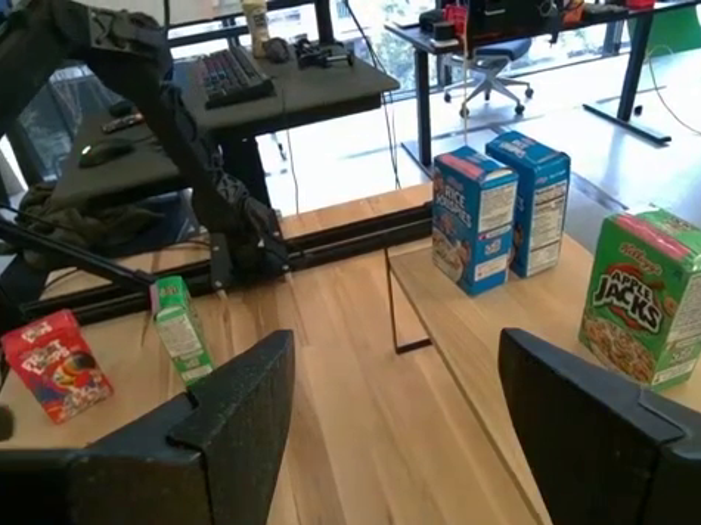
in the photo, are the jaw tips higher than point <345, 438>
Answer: yes
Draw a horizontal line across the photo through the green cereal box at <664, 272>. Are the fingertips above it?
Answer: no
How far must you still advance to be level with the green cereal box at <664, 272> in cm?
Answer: 18.4cm
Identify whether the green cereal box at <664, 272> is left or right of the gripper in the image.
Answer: right
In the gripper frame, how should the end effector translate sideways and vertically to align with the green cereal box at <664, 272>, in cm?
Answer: right 18.4cm, down 5.4cm
